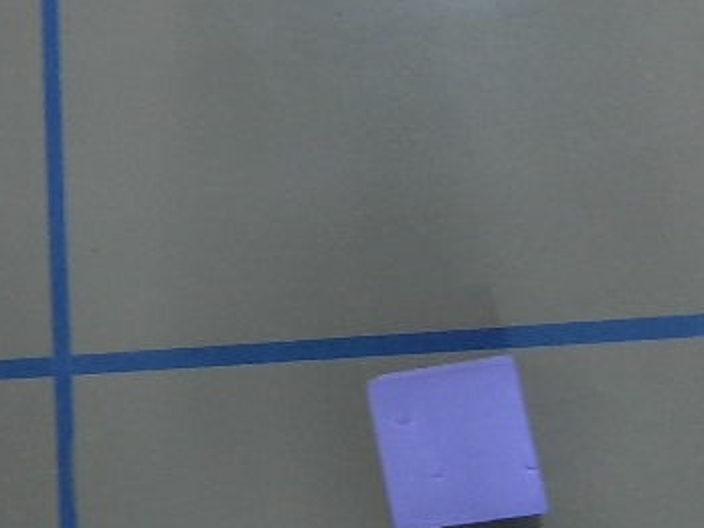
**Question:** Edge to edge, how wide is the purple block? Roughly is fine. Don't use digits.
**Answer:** six centimetres

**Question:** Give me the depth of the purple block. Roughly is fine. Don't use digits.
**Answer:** forty centimetres

